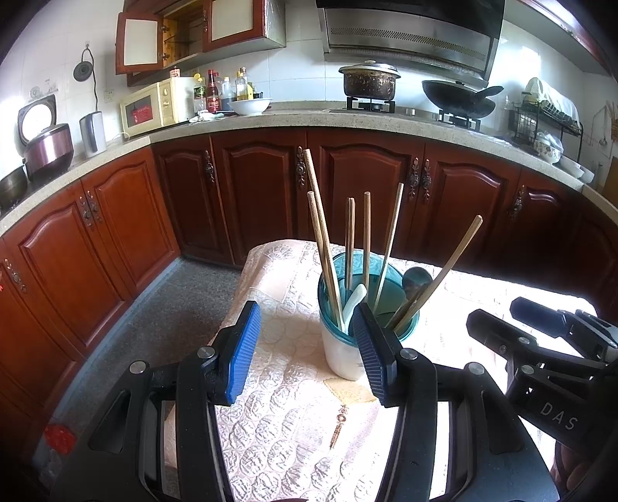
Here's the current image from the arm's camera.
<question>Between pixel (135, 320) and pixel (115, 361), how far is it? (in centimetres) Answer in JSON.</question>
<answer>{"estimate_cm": 26.3}</answer>
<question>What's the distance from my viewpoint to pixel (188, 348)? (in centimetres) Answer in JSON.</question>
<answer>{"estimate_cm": 89.9}</answer>
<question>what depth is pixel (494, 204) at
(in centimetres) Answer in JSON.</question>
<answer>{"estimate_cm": 66.7}</answer>
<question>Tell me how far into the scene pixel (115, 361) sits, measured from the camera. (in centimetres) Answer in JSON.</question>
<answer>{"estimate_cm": 77.8}</answer>
